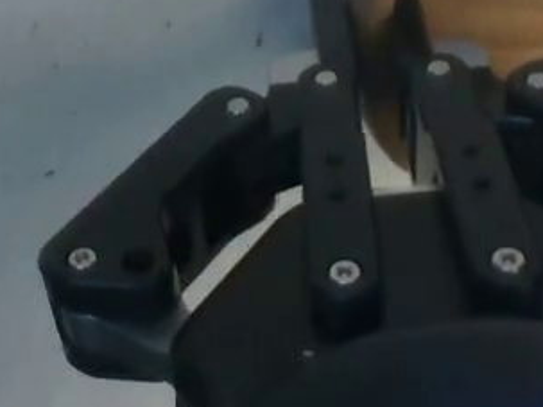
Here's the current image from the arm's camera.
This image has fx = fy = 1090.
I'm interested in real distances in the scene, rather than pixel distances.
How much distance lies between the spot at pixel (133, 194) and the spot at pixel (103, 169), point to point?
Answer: About 13.3 centimeters
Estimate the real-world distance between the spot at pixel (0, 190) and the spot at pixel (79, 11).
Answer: About 6.3 centimeters
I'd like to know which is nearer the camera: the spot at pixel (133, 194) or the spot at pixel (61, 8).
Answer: The spot at pixel (133, 194)
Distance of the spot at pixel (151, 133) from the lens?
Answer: About 29.9 centimeters
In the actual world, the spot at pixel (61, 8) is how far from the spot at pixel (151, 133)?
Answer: About 4.5 centimeters
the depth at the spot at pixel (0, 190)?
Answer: About 30.8 centimeters
